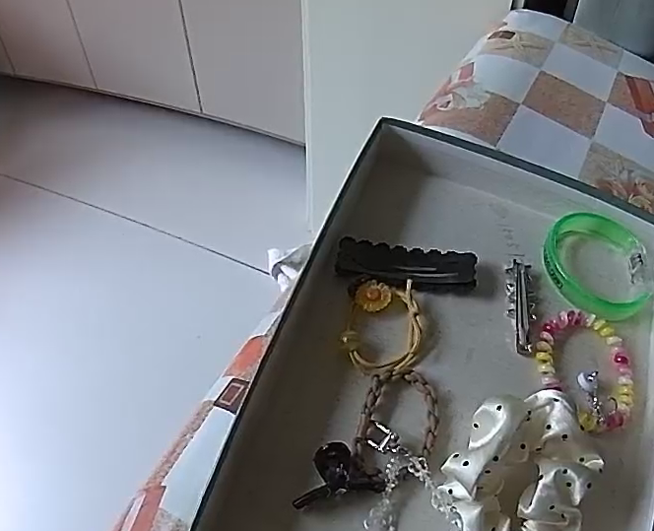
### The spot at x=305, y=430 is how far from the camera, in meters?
0.290 m

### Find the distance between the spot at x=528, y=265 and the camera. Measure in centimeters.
34.7 cm

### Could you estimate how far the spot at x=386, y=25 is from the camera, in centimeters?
70.0 cm

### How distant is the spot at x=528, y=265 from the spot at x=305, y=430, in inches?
6.5 in

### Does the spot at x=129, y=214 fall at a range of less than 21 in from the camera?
No

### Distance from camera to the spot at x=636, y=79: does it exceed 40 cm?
Yes

